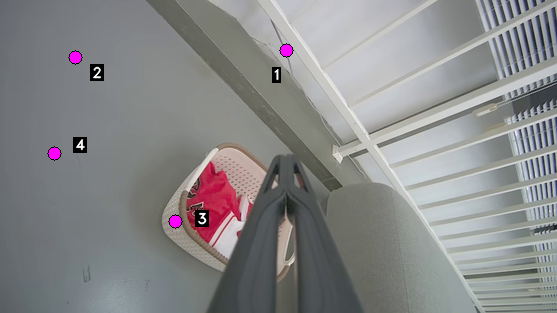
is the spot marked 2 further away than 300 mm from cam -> yes
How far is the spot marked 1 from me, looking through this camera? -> about 939 mm
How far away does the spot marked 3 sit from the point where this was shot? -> about 360 mm
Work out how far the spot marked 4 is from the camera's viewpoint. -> about 344 mm
